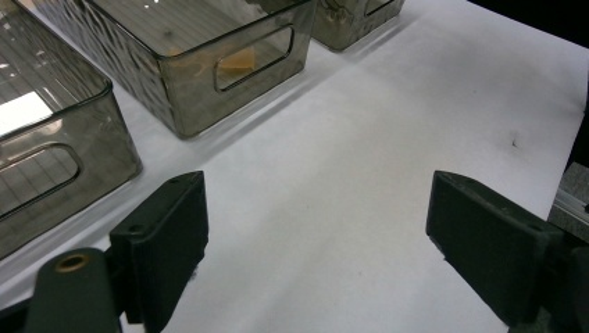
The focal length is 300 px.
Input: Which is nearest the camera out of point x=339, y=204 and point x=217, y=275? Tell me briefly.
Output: Point x=217, y=275, I think.
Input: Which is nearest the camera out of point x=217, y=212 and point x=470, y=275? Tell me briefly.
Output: Point x=470, y=275, I think.
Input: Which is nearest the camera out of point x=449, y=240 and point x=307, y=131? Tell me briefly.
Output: Point x=449, y=240, I think.
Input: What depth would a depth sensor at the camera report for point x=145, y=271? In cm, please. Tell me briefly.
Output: Around 6.3 centimeters.
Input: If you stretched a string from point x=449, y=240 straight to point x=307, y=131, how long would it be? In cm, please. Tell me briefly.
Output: The distance is about 18.0 centimeters.
